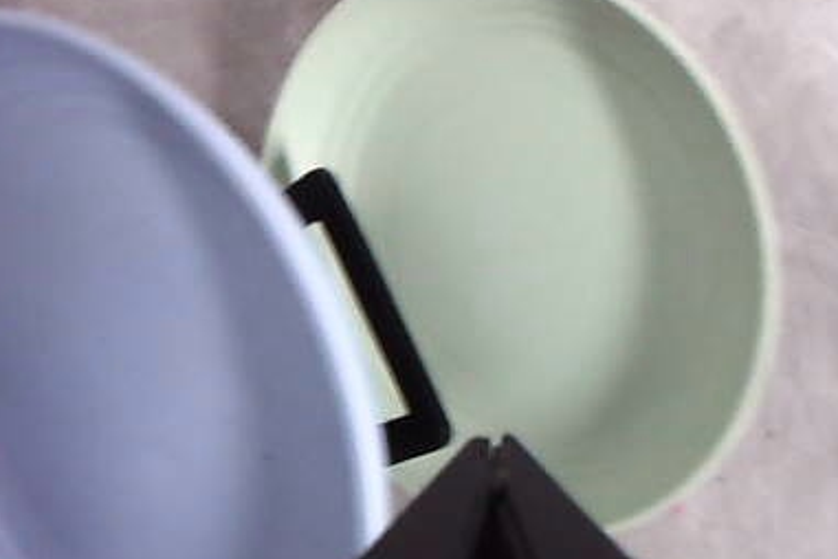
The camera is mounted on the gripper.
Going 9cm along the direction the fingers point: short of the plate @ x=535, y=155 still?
Yep.
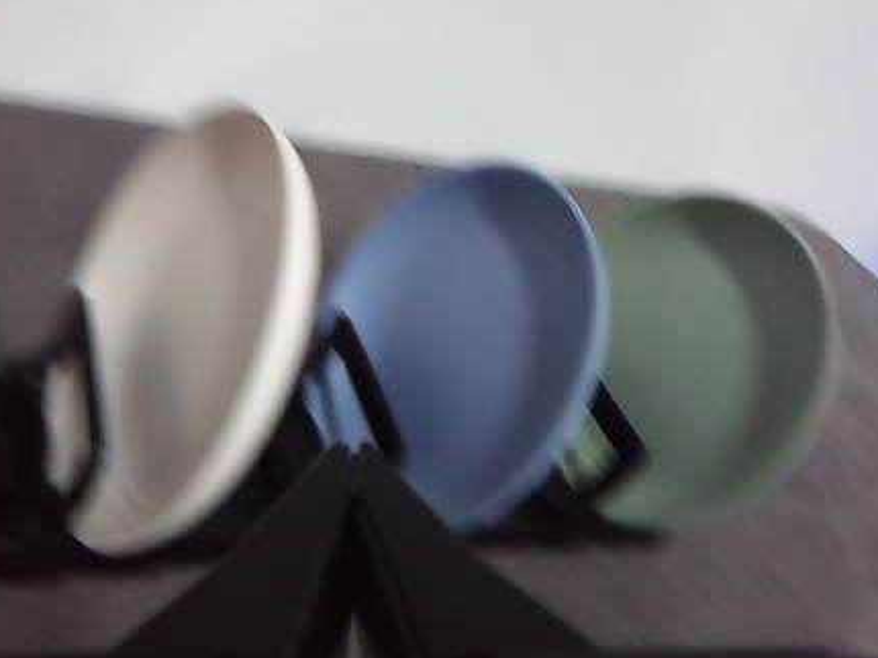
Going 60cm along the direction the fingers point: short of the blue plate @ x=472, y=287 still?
Nope.
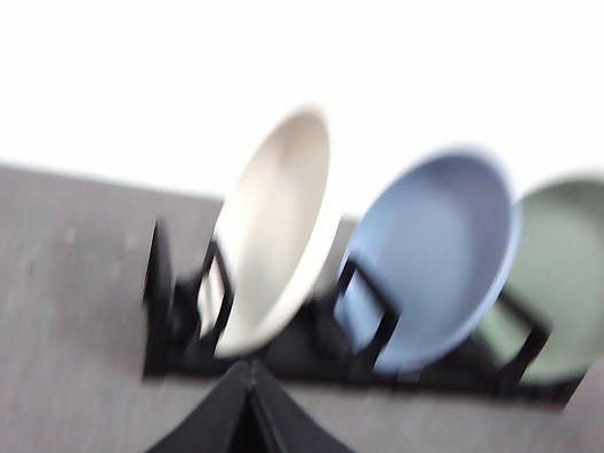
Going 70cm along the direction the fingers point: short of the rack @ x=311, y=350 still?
Nope.
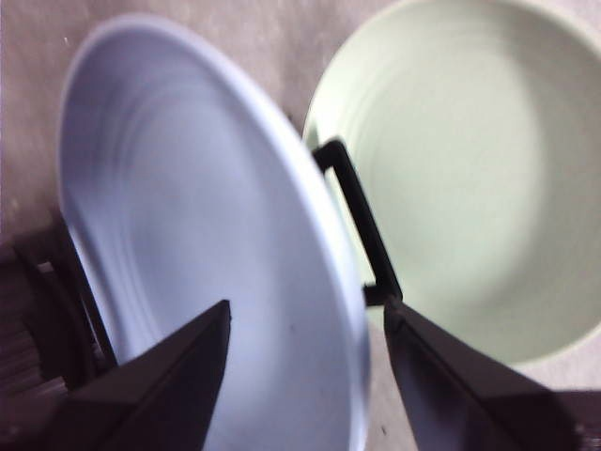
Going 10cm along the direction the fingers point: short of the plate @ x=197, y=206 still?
Nope.
